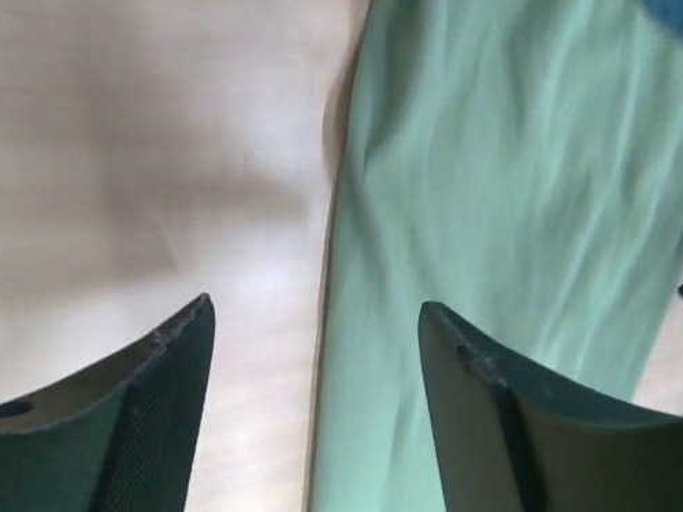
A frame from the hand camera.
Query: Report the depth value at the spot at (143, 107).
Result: 0.141m, roughly.
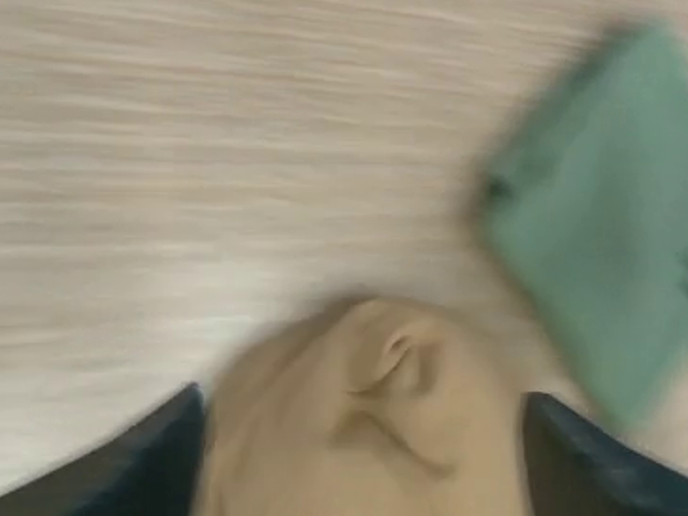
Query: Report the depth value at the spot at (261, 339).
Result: 0.411m, roughly.
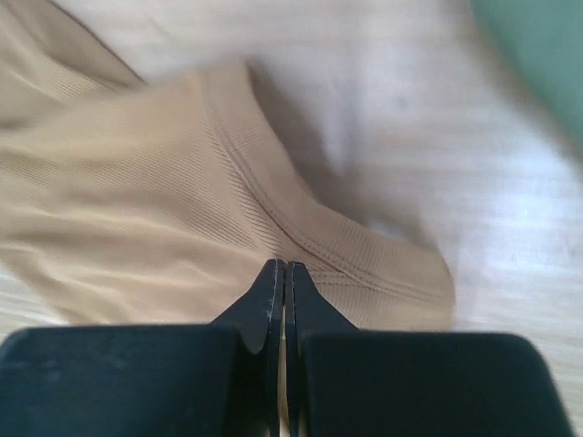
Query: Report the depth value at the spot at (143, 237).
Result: 0.245m, roughly.
